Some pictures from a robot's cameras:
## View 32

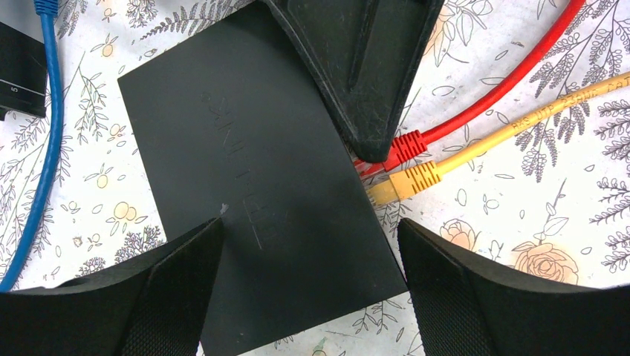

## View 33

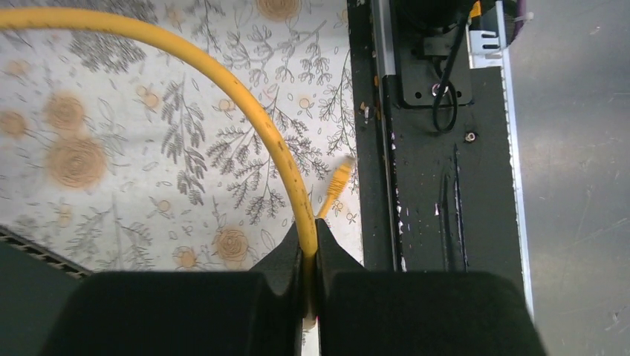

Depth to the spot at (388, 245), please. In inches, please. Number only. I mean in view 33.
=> 12
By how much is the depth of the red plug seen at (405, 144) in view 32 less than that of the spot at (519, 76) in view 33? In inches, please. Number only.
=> 6
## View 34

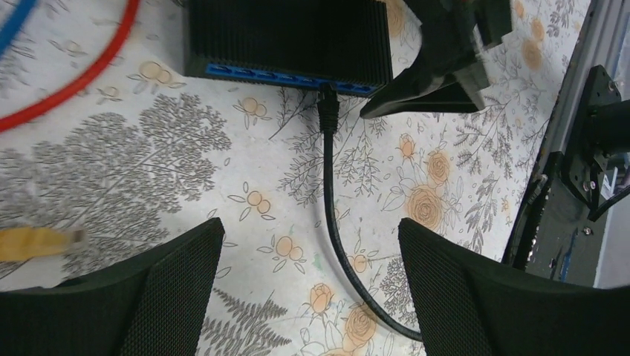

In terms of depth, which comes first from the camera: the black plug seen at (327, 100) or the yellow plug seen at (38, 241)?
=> yellow plug
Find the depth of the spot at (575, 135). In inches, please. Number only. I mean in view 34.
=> 15
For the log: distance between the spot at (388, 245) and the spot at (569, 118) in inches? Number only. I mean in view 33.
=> 9
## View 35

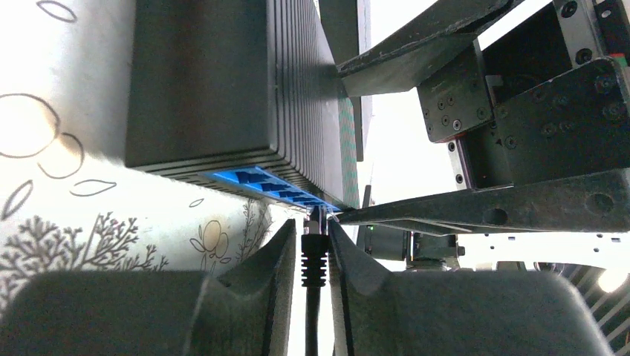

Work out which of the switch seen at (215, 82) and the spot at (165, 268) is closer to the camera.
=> switch seen at (215, 82)
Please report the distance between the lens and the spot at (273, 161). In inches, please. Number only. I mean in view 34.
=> 8
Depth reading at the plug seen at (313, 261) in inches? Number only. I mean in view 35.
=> 5
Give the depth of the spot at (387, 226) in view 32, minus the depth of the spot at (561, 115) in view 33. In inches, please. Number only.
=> -6
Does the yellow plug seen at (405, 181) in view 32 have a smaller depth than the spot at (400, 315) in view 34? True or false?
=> true
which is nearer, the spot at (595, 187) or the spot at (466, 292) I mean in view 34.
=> spot at (466, 292)
